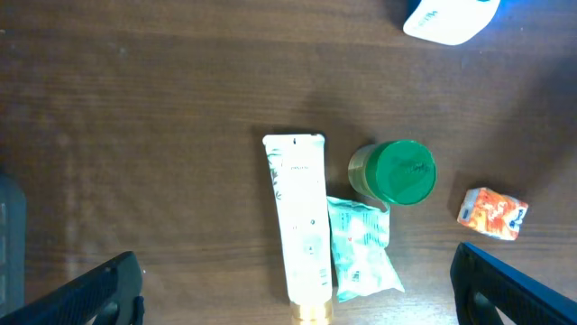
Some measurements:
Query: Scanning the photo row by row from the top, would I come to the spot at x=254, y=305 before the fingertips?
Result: no
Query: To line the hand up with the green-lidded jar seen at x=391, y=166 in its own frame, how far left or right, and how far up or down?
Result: right: 10.1 cm and down: 5.8 cm
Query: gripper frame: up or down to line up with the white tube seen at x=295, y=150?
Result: down
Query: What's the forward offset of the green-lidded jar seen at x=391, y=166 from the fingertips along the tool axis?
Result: about 18.7 cm
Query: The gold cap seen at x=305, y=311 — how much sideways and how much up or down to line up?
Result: right: 1.8 cm and down: 21.1 cm
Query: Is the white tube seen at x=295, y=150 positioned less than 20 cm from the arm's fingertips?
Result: no
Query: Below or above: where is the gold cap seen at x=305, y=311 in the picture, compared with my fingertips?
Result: below
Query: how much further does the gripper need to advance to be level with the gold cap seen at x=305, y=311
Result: about 14.3 cm
